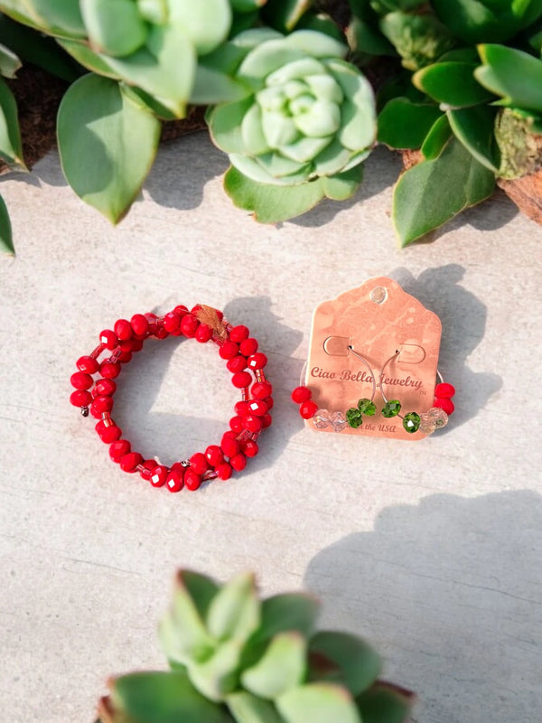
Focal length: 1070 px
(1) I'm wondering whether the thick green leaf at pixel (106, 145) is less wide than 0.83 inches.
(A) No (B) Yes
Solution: (A) No
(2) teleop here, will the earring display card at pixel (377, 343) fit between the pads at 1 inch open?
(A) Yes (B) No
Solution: (B) No
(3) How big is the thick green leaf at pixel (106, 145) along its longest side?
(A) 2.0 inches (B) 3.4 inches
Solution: (A) 2.0 inches
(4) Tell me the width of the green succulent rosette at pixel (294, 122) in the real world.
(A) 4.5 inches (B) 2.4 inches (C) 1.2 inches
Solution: (B) 2.4 inches
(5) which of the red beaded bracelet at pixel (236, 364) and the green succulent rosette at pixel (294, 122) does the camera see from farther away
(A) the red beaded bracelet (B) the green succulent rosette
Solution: (A) the red beaded bracelet
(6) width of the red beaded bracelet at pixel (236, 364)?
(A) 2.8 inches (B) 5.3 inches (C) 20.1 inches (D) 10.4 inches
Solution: (A) 2.8 inches
